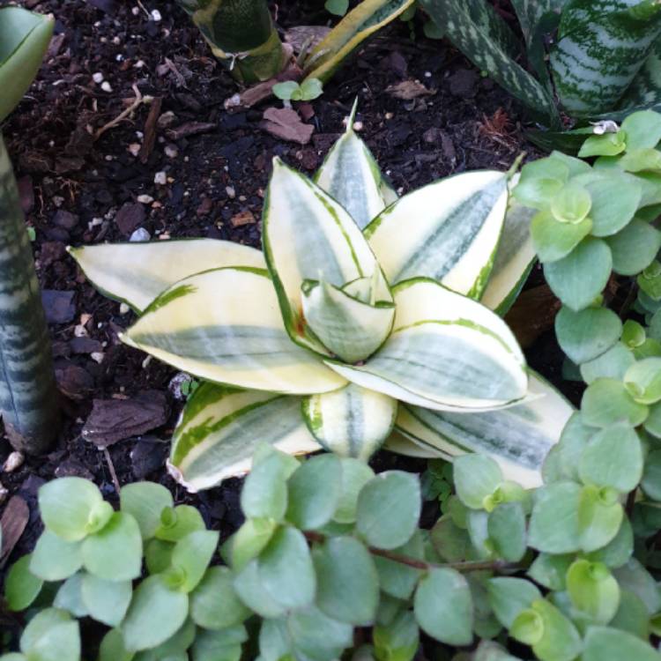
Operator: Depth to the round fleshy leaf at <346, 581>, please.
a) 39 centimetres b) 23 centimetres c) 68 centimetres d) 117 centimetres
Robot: a
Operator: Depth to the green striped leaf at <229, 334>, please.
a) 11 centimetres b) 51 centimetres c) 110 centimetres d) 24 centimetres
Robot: b
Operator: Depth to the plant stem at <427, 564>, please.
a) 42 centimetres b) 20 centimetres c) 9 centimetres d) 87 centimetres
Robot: a
